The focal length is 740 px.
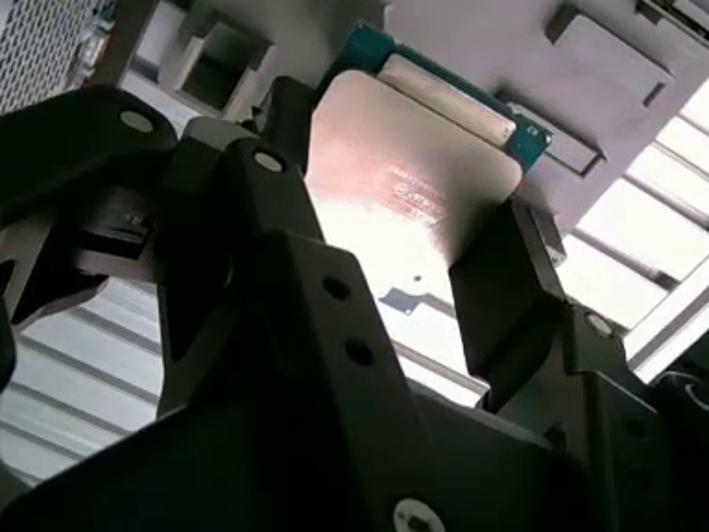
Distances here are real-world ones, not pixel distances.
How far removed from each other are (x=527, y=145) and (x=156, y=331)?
33.9 cm

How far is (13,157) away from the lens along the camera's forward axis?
87 millimetres

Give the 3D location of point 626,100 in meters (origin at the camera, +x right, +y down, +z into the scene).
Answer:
(0.126, -0.077, 0.337)

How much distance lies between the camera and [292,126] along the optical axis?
0.424 feet

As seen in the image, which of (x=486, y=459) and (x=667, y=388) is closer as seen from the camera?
(x=486, y=459)

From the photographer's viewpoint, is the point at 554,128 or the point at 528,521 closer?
the point at 528,521

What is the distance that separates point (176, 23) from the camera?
0.332 metres

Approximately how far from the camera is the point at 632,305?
41.5 cm

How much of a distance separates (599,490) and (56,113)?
0.083 metres

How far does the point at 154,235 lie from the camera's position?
0.107 m

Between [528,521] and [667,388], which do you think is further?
[667,388]

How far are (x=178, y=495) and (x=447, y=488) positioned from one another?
0.96 inches

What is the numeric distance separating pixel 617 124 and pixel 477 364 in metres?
0.247

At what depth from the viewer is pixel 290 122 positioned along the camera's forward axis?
13.0cm

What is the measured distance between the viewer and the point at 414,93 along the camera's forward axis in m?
0.134

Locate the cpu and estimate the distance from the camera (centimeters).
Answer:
(418,169), 14.1 centimeters

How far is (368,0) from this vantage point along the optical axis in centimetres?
31.7

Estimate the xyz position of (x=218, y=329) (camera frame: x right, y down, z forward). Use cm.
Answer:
(-1.7, 0.8, 9.3)
